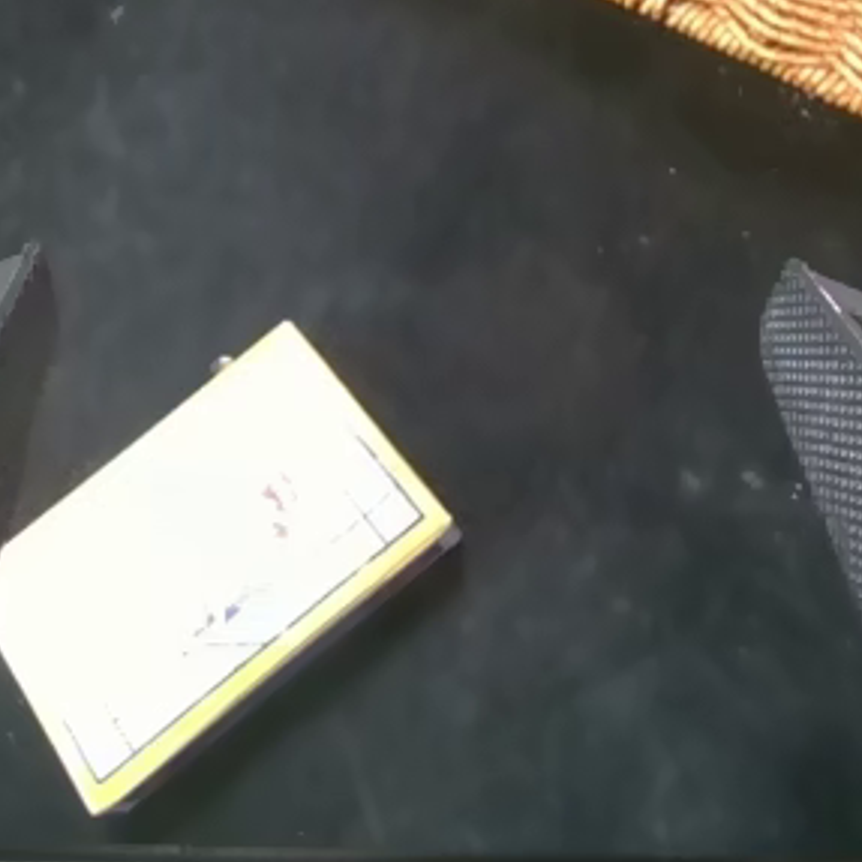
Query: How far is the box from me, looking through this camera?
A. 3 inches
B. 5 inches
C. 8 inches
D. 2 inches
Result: C
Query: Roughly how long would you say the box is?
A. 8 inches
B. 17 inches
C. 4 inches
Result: C
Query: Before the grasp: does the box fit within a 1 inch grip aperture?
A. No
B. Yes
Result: A
